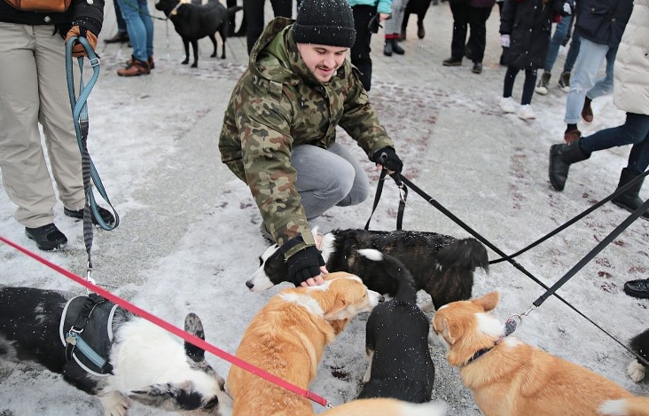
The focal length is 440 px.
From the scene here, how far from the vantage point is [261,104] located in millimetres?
2456

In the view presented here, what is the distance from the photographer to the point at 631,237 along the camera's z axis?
3.52m

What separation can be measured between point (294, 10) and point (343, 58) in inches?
369

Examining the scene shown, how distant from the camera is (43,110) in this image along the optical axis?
9.24ft

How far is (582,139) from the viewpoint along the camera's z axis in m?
3.88

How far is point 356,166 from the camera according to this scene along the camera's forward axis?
3274mm

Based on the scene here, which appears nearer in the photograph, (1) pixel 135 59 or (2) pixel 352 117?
(2) pixel 352 117

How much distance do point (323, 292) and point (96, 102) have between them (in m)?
4.34

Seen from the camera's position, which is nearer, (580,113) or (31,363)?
(31,363)

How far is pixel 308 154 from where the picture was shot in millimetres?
2873

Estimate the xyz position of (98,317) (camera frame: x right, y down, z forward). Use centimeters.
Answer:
(-94, 46, 189)

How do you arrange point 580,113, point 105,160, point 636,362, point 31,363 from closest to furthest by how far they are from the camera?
1. point 31,363
2. point 636,362
3. point 105,160
4. point 580,113

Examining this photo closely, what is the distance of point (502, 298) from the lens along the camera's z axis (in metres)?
2.80

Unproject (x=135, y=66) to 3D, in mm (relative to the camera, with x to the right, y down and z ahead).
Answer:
(-2554, -1918, 6120)

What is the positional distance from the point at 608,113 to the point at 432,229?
13.3ft

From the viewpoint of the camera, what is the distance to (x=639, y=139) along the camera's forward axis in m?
3.54

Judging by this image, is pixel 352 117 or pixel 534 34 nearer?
pixel 352 117

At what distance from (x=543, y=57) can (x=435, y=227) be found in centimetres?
329

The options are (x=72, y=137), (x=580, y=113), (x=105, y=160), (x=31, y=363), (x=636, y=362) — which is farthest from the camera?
(x=580, y=113)

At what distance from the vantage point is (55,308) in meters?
1.92

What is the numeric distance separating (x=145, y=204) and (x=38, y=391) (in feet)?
5.54

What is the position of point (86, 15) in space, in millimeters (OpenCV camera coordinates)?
(-1332, -1079, 2551)

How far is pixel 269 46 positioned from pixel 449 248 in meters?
1.56
